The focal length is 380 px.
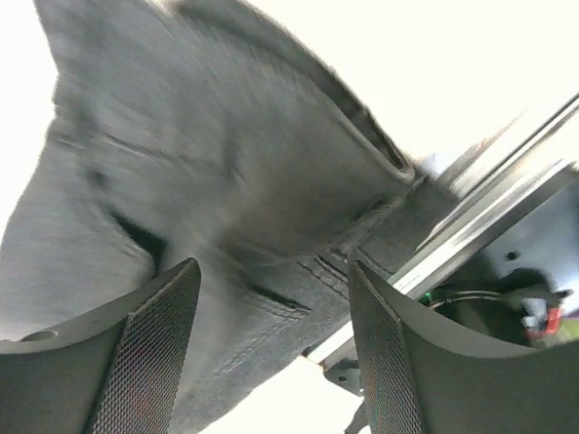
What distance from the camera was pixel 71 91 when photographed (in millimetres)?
189

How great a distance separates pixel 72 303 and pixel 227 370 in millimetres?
117

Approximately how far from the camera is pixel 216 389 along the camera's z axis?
296 millimetres

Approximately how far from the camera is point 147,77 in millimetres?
183

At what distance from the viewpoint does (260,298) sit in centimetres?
23.3

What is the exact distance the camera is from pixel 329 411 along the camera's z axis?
0.294m

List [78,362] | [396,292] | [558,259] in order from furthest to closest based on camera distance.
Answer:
[558,259]
[396,292]
[78,362]

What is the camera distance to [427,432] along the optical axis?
2.67 inches

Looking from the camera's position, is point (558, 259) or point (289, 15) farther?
point (558, 259)

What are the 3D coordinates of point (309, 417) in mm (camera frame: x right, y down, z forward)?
(16, 162, 302)

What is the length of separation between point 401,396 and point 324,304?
0.159 metres

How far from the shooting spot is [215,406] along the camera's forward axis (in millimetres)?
310

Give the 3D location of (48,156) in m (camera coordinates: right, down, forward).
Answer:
(-0.133, -0.033, 0.209)

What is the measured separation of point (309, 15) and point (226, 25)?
0.036m

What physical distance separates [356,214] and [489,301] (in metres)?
0.085

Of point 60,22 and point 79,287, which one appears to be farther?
point 79,287

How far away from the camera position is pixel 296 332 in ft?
0.829
